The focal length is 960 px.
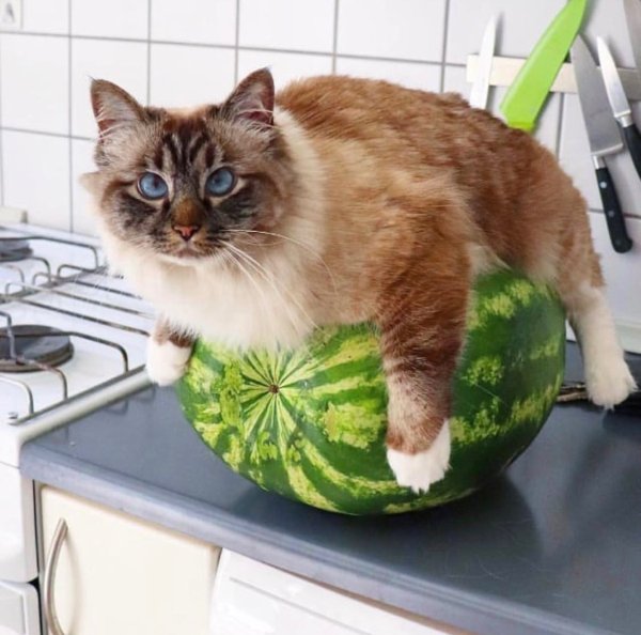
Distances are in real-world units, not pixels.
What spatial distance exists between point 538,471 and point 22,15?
1.38m

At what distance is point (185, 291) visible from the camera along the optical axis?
0.92 m

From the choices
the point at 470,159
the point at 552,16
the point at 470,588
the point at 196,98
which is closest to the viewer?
the point at 470,588

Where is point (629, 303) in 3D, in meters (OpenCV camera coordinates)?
(0.46, -0.02, 1.44)

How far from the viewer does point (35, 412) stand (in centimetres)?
114

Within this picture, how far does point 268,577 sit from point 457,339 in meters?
0.30

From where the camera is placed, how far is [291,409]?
908mm

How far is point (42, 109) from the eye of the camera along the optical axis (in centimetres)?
190

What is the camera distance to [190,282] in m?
0.91

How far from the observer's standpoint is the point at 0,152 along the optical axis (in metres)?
1.99

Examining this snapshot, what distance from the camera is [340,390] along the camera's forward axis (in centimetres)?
88

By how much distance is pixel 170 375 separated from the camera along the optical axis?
101 cm

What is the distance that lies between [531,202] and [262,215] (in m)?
0.36

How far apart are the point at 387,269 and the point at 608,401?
1.43ft

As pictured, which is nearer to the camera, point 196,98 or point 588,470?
point 588,470

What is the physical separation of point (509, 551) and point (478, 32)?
0.84 metres

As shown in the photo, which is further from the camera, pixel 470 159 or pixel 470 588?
pixel 470 159

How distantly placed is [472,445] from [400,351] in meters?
0.12

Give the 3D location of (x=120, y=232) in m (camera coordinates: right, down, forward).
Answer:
(-0.19, -0.08, 0.91)

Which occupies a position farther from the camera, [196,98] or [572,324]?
[196,98]

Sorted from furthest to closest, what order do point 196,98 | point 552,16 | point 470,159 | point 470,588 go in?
point 196,98, point 552,16, point 470,159, point 470,588

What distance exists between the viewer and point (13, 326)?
136 centimetres

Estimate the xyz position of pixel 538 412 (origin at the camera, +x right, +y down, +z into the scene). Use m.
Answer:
(0.22, 0.10, 0.98)
